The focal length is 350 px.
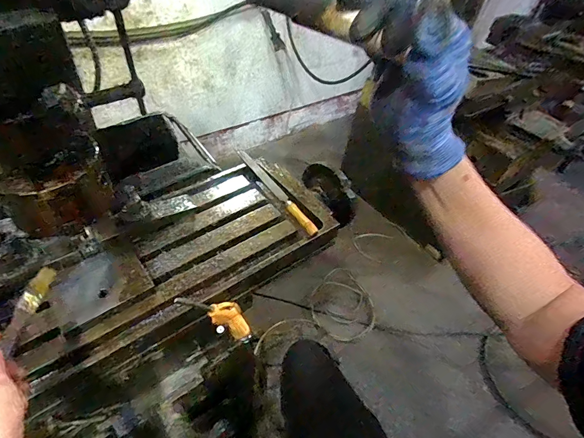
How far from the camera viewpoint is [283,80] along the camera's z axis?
6.843ft

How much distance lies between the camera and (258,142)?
227.9cm

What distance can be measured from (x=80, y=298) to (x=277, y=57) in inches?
70.07

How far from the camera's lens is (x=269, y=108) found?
2.170 meters

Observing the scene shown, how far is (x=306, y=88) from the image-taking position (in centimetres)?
218.0

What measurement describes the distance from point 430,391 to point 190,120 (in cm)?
167.5

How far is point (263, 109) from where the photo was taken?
7.085ft

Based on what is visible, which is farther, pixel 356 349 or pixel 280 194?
pixel 356 349

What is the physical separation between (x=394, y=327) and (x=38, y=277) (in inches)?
55.42

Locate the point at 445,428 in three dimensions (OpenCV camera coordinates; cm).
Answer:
(53.2, 73.1, 127.9)

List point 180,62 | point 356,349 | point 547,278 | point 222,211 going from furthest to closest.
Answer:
1. point 180,62
2. point 356,349
3. point 222,211
4. point 547,278

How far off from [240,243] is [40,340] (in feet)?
1.007

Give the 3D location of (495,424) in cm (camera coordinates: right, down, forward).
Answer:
(70.2, 71.1, 128.4)

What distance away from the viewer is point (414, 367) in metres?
1.424

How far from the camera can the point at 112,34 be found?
1366 millimetres

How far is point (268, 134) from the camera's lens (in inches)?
90.39

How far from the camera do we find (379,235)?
1567mm

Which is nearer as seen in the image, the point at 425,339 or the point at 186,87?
the point at 425,339

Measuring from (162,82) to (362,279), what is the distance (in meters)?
1.308

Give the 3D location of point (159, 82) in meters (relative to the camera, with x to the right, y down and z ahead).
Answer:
(-0.626, -0.646, 1.614)

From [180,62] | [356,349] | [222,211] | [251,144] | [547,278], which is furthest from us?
[251,144]

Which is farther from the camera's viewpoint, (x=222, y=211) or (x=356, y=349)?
(x=356, y=349)

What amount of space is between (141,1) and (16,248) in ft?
4.253
